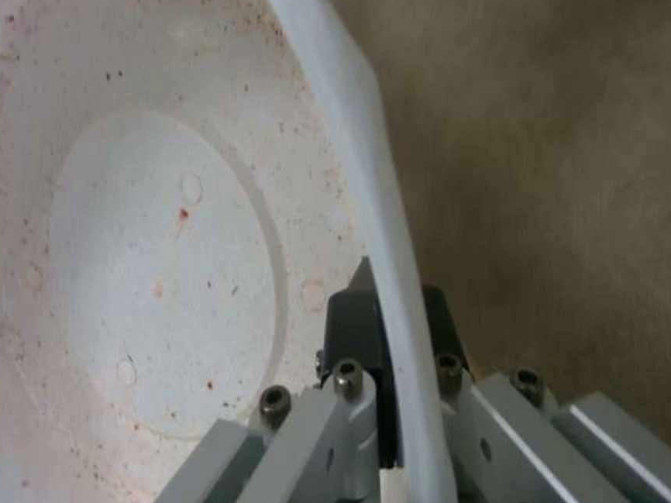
Find the real distance, not the image one, between pixel (89,173) and the container at (154,239).

Roughly 3.5 centimetres.

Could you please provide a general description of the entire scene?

A gripper with grey and black parts and metal screws is positioned with its fingers on either side of the rim of a white, round, bowl-like vessel. The interior of the vessel bears scattered reddish-brown residue. A plain brownish surface is visible to the right.

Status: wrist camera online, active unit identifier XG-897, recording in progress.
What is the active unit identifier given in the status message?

The active unit identifier is XG-897.

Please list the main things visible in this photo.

White bowl, gripper fingers, brownish surface

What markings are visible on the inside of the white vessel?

The inside is marked with scattered reddish-brown specks and several faint ring-shaped spots.

